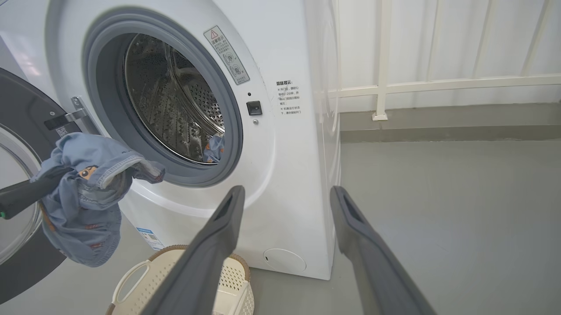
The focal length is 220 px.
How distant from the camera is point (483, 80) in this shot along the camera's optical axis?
866 millimetres

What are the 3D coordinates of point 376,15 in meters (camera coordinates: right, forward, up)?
(0.395, 0.849, 0.571)

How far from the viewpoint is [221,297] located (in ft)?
1.706

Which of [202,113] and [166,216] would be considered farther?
[202,113]

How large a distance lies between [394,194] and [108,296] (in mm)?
927

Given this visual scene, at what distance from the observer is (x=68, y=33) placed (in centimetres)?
33.3

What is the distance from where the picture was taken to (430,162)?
837 millimetres

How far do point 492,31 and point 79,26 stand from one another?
1.276m

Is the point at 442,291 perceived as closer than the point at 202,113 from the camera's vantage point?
Yes

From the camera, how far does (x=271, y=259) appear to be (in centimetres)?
50.3

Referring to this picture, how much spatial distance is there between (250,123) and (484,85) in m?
1.089

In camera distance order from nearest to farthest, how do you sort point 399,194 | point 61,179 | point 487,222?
point 61,179
point 487,222
point 399,194

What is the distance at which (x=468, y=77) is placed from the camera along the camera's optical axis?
89.3cm

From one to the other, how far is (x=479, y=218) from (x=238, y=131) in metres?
0.705

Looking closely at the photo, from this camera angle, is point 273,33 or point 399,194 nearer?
point 273,33

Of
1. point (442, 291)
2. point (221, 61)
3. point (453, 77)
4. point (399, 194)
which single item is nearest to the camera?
point (221, 61)

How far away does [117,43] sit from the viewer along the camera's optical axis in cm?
35.7

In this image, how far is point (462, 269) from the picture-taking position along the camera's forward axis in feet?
1.562

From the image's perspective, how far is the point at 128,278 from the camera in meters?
0.464

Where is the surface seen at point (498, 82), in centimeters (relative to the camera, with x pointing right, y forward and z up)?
(92.4, 85.4, 31.1)

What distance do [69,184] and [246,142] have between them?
0.228m

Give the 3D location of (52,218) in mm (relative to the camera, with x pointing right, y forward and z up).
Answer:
(-253, 228, -71)

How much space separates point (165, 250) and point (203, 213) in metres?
0.154
